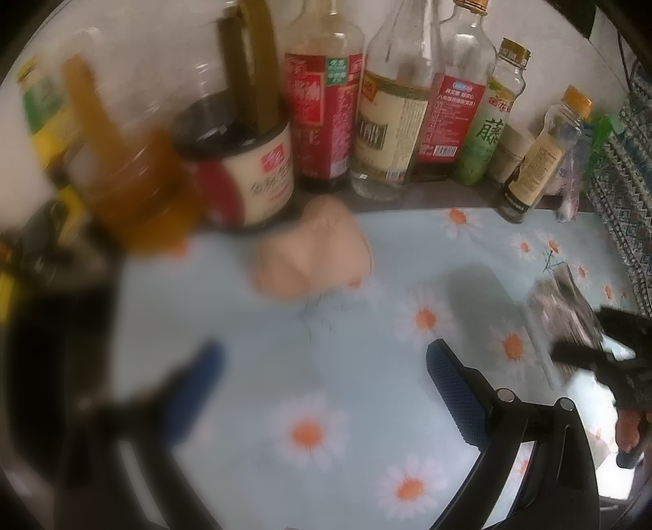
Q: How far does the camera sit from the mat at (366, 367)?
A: ~18.3 cm
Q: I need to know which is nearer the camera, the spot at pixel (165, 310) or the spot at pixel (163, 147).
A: The spot at pixel (163, 147)
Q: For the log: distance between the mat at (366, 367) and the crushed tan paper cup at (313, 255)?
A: ~9.4 cm
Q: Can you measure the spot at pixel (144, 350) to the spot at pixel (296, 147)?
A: ~23.4 cm
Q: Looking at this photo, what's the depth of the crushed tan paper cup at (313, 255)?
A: ~17.1 cm
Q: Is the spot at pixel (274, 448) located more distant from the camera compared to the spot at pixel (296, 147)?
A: No
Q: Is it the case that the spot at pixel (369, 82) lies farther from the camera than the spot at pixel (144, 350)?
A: No
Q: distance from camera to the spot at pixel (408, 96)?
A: ~14.5 cm
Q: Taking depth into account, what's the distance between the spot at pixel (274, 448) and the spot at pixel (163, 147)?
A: ~25.3 cm
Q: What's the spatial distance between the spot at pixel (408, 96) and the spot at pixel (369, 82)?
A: ~3.2 cm
